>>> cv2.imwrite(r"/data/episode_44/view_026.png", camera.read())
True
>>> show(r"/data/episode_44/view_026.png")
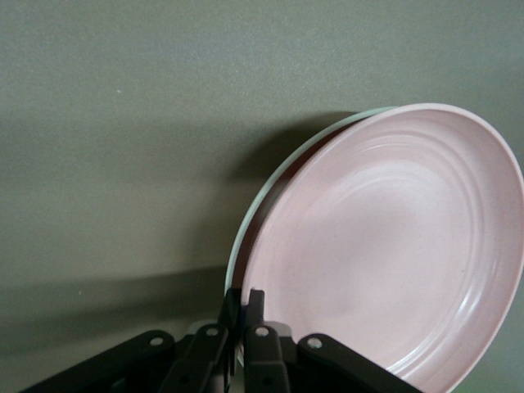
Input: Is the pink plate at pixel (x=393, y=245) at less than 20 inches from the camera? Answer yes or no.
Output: Yes.
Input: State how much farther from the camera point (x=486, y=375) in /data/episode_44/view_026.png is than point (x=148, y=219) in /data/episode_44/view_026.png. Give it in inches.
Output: 5.6 inches.
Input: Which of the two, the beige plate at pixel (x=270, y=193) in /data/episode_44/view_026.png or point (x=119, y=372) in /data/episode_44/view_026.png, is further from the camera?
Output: The beige plate at pixel (x=270, y=193) in /data/episode_44/view_026.png.
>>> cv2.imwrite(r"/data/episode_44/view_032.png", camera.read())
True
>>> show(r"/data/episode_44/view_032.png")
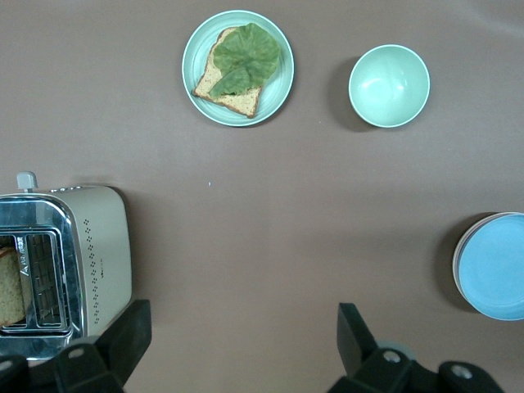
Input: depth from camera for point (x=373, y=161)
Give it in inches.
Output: 23.4 inches.
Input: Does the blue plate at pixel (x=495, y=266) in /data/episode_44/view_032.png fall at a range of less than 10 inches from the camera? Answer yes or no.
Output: No.
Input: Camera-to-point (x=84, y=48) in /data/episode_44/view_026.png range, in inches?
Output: 5.1 inches.
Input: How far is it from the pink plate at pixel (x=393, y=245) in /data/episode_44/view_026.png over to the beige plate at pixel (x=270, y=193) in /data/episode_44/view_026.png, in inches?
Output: 3.5 inches.
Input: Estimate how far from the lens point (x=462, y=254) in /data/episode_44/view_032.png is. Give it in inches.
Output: 22.9 inches.
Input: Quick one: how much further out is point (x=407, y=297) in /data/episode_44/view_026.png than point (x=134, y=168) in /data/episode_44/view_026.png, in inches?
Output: 2.1 inches.
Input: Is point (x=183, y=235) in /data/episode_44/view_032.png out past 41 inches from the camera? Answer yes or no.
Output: No.
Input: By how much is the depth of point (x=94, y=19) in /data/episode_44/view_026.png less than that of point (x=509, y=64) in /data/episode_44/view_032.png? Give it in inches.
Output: 17.3 inches.
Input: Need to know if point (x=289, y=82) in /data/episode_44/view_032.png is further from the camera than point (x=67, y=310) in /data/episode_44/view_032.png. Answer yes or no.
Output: Yes.
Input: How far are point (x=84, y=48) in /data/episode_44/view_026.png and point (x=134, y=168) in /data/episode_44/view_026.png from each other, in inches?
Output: 2.1 inches.
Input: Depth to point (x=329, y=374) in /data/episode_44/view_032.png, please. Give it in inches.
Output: 25.5 inches.
